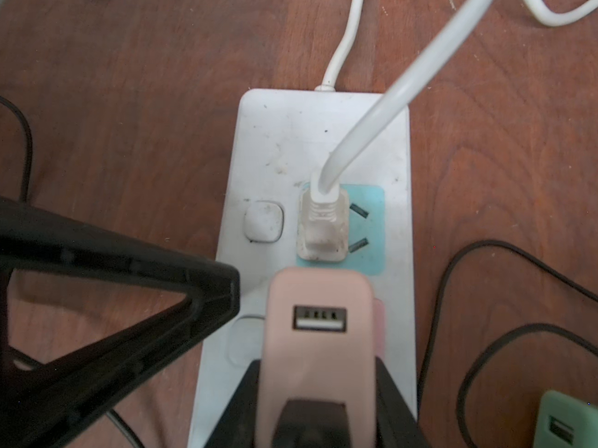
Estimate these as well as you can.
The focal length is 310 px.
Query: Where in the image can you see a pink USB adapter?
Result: 312,336
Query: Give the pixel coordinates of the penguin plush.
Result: I can't spot any penguin plush.
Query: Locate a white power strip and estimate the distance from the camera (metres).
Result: 274,145, 0.136 metres
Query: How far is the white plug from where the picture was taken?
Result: 0.112 metres
